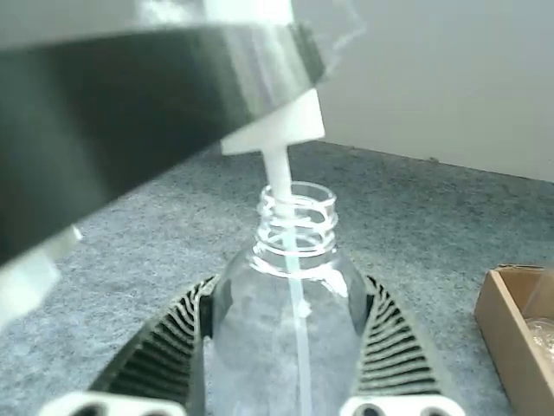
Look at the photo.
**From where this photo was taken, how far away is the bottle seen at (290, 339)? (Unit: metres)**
0.098 metres

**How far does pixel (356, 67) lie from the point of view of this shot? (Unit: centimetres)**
42.1 centimetres

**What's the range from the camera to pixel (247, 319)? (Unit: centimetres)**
10.0 centimetres

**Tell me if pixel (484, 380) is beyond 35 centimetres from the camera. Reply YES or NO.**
NO

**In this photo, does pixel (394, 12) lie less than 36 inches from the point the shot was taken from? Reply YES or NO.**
YES

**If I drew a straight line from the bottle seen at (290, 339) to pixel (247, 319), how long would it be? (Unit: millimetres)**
12 millimetres

